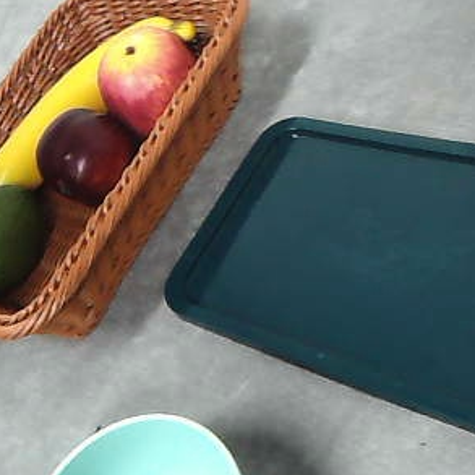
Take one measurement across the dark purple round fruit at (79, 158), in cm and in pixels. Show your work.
True size ≈ 6.2 cm
Opposite edges: (59, 192), (106, 114)
Size in the image = √((106 − 59)² + (192 − 114)²) = 91 px
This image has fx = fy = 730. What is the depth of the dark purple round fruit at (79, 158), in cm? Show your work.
Depth = focal length × true size ÷ size in the image = 730 × 6.2 ÷ 91 = 49.7 cm
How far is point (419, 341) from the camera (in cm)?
38.4
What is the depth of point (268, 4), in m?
0.590
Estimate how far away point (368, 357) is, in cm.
39.1
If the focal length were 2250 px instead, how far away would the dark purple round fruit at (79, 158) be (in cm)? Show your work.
Depth = focal length × true size ÷ size in the image = 2250 × 6.2 ÷ 91 = 153.3 cm
